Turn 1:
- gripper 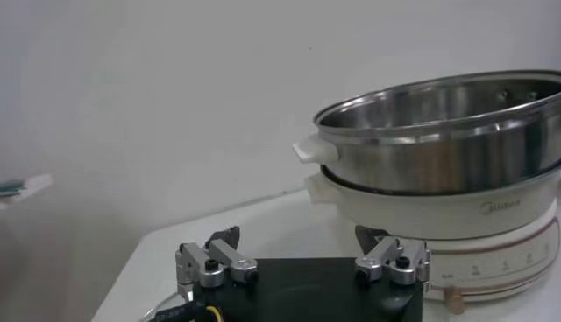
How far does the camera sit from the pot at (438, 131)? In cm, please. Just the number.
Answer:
25.5
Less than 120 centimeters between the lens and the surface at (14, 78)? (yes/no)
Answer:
yes
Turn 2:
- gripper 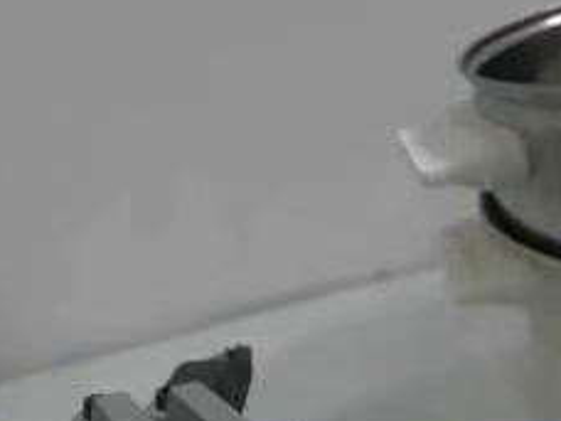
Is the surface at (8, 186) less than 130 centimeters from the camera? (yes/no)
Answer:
yes
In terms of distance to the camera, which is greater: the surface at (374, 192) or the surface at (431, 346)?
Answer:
surface at (374, 192)
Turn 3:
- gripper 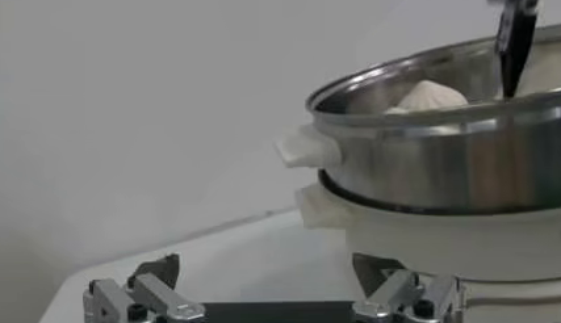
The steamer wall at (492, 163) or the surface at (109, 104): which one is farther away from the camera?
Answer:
surface at (109, 104)
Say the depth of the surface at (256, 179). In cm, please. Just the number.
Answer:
71.1
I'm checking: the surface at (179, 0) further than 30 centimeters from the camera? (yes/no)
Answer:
yes
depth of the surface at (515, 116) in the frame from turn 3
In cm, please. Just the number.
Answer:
25.9
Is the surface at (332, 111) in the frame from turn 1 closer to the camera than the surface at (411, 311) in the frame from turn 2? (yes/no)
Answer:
yes
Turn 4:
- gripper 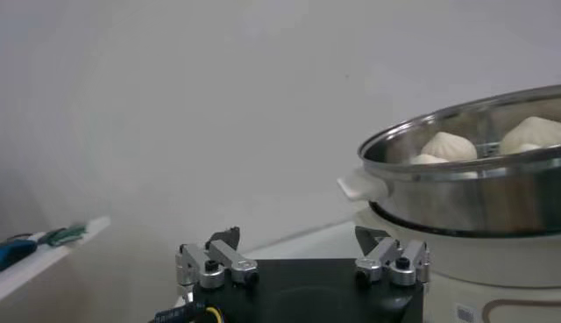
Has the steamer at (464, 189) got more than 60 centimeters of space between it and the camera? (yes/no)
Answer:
no
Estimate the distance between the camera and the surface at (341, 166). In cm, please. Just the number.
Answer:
67.1
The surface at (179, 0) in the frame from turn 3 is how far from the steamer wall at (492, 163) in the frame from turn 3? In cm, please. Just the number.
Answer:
50.1
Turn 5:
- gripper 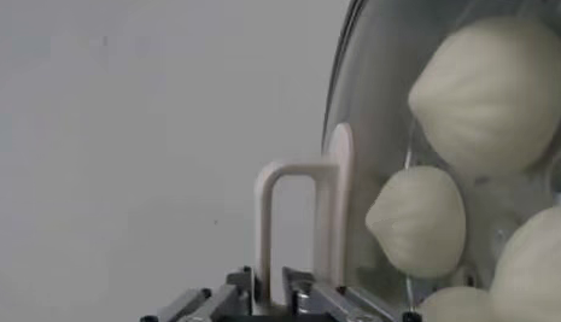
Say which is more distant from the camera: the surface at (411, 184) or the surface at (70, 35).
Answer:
surface at (70, 35)
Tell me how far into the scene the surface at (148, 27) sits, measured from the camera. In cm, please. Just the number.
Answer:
48.0
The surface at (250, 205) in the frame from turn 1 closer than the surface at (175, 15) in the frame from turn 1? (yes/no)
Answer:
no
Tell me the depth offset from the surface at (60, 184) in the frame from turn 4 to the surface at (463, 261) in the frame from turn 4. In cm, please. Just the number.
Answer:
-39.6
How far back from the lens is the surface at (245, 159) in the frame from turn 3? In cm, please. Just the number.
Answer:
69.9
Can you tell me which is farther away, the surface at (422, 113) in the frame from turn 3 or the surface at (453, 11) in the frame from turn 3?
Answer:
surface at (453, 11) in the frame from turn 3
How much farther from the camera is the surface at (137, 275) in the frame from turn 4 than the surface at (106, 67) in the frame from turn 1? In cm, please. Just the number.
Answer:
12.9
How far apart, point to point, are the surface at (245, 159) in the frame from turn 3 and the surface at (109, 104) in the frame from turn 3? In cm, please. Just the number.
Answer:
22.7
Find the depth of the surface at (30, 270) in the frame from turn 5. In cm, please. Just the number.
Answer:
48.5
